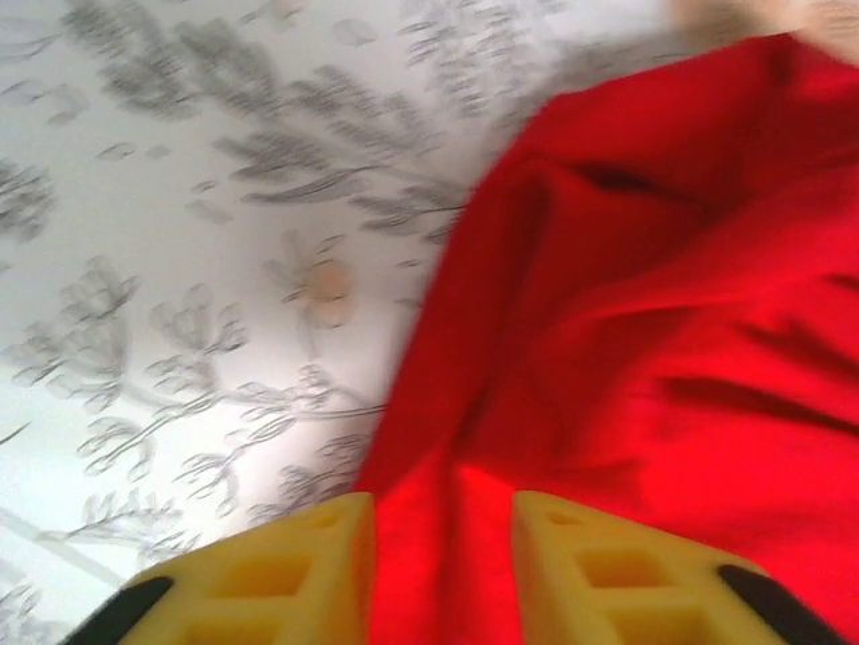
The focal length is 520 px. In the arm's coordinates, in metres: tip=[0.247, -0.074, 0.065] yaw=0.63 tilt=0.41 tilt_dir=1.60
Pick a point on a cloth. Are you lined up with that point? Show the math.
Cloth: pixel (634, 348)
Where the gripper would land: (401, 436)
Error right in the image ≈ 0.053 m
Error up in the image ≈ 0.023 m
Image right, in the arm's axes = (cos(yaw), sin(yaw)) = (cos(0.63), sin(0.63)) = (0.808, 0.589)
Image up, in the arm's axes = (-sin(yaw), cos(yaw)) = (-0.589, 0.808)
Move = error right × image right + error up × image up = 0.053 × (0.808, 0.589) + 0.023 × (-0.589, 0.808) = (0.029, 0.050) m
Goal = tip + move = (0.247, -0.074) + (0.029, 0.050) = (0.276, -0.024) m
Length of the move = √(0.029² + 0.050²) = 0.058 m
Lined up (within 0.02 m)? 0.058 ≥ 0.02, so no
